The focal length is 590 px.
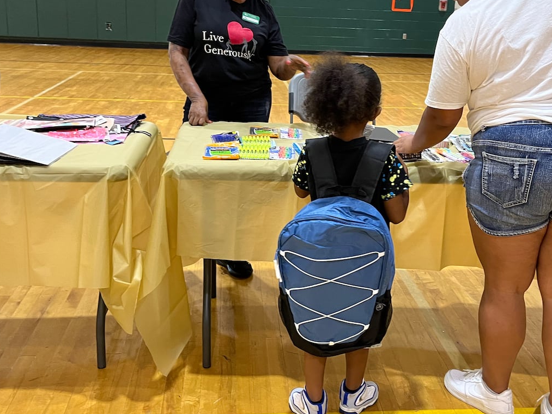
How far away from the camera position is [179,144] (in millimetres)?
2105

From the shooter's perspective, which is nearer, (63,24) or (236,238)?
(236,238)

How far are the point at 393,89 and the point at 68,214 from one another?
725 centimetres

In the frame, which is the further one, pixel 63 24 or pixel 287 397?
pixel 63 24

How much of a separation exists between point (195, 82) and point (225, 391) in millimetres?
1293

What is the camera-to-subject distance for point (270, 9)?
8.69 ft

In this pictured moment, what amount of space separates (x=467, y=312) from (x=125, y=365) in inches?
56.7

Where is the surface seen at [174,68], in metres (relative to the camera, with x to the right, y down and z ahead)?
(-0.43, -0.59, 2.49)

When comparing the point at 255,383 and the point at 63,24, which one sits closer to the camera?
the point at 255,383

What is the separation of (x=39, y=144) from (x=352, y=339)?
117 centimetres

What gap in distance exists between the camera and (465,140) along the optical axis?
2211 mm

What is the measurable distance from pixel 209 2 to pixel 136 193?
1045 millimetres

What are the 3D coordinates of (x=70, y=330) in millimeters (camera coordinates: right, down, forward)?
(-790, 476, 2350)

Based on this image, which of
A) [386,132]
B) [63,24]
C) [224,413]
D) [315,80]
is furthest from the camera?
[63,24]

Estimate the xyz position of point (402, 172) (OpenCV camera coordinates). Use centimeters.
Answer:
(35, -10, 159)

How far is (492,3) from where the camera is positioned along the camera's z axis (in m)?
1.40

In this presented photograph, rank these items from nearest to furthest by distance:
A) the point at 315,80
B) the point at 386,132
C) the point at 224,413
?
1. the point at 315,80
2. the point at 224,413
3. the point at 386,132

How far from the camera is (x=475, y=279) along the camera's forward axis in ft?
9.51

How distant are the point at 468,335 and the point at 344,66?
1359mm

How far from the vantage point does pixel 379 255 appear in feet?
5.06

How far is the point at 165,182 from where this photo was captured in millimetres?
1891

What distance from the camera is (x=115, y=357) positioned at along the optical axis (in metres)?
2.18

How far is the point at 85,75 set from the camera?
843cm
